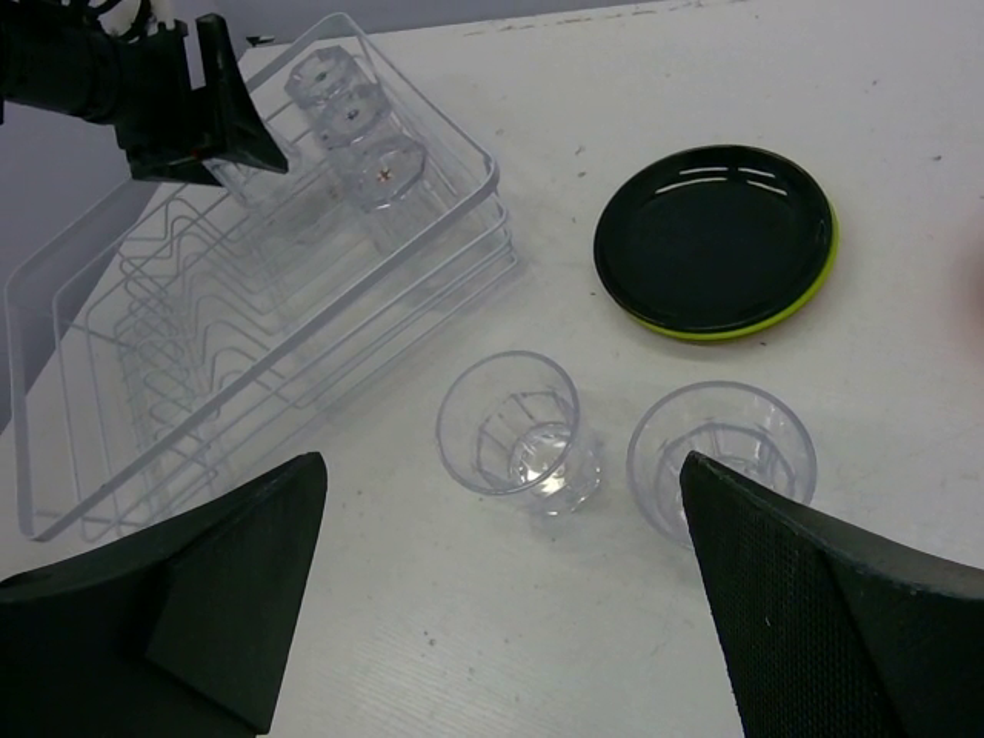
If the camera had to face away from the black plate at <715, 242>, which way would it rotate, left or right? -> Left.
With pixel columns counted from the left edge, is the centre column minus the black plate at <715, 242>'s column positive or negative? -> Negative.
